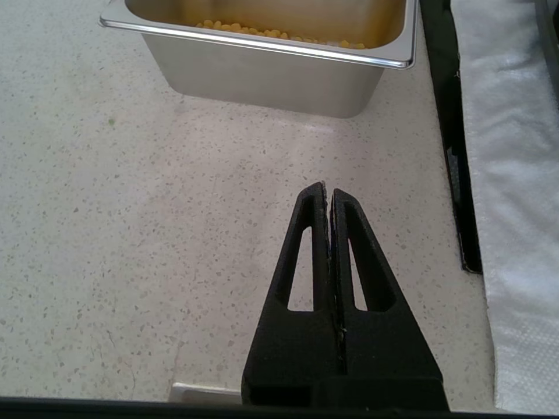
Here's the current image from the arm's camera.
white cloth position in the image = (542,233)
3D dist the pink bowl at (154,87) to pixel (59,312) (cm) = no pink bowl in view
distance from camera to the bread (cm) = not visible
